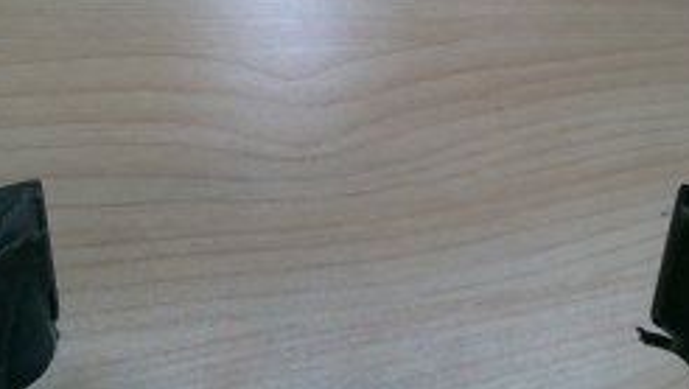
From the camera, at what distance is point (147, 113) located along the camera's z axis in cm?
14.9

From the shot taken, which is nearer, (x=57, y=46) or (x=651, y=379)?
(x=651, y=379)

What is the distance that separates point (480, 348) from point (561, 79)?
10.1 cm

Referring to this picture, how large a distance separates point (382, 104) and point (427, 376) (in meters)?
0.08

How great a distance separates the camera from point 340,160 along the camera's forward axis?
15.4cm

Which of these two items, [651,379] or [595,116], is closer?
[651,379]

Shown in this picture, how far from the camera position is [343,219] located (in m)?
0.14

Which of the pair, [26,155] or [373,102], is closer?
[26,155]

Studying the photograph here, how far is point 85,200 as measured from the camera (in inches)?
5.11

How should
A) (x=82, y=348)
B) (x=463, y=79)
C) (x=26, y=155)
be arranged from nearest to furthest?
(x=82, y=348) < (x=26, y=155) < (x=463, y=79)

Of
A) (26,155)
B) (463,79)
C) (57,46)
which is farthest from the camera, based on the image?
(463,79)

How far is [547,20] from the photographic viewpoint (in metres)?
0.21

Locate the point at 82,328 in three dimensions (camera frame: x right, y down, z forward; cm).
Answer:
(-5.0, 2.6, 11.2)

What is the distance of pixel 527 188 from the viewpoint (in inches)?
6.37

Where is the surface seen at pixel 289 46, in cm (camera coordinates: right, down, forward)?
(-1.6, -4.4, 17.7)

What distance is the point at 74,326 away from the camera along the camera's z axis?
0.11 m

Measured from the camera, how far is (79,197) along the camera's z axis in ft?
0.43

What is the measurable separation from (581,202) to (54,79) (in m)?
0.14

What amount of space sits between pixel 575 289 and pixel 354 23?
101 mm

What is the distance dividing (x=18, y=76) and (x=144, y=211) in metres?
0.05

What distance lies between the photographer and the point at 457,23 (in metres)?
0.20

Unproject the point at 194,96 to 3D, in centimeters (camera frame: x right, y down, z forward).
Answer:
(-3.9, -2.6, 15.6)

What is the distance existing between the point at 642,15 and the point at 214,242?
0.605ft
